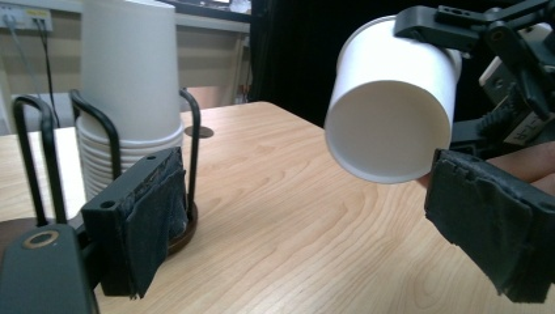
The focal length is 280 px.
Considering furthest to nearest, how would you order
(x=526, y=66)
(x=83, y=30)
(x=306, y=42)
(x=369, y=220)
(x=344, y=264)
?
1. (x=306, y=42)
2. (x=369, y=220)
3. (x=344, y=264)
4. (x=83, y=30)
5. (x=526, y=66)

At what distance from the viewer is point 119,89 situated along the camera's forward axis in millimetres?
181

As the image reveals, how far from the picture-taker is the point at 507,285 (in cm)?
6.7

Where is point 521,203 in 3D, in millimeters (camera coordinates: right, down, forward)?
(56, 11, 64)

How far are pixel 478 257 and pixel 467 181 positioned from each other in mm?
21

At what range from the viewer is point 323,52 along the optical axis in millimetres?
1325

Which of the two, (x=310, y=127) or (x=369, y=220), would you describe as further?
(x=310, y=127)

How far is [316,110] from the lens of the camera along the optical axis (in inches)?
58.31

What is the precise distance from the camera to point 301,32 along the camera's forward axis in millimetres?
1393

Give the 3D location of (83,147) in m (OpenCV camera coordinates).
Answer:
(-0.139, -0.007, 0.202)

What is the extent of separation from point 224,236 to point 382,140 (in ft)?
0.637

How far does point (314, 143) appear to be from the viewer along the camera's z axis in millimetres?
537

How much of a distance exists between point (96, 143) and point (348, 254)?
252mm

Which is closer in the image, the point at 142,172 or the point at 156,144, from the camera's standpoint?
the point at 142,172

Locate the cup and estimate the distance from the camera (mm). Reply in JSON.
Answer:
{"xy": [393, 111], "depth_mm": 140}

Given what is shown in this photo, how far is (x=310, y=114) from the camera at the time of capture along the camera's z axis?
1.517m

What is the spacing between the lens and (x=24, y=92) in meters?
1.171

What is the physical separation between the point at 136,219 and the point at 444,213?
0.092m
